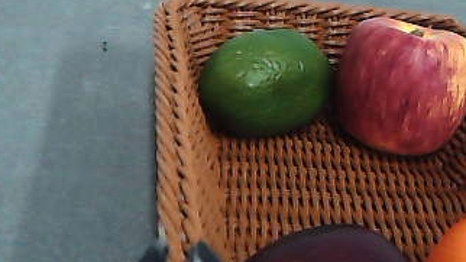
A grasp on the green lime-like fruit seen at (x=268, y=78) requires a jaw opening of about 7.3cm.
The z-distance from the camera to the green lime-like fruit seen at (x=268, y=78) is 33.5cm.
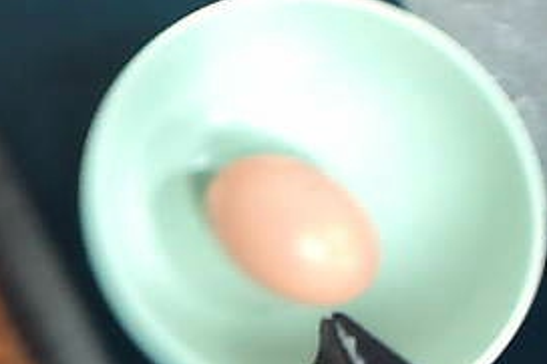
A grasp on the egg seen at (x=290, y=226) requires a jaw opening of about 6.2cm.
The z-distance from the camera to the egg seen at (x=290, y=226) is 29.9cm.
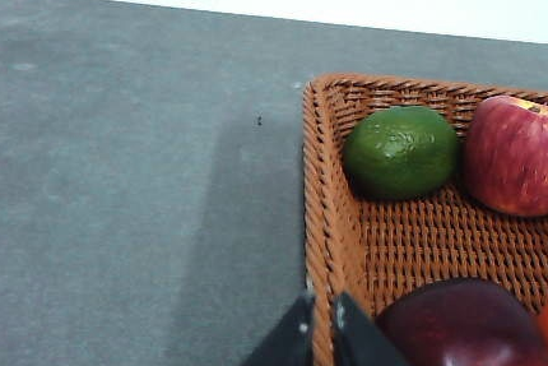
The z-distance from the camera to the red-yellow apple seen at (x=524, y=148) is 33.0cm.
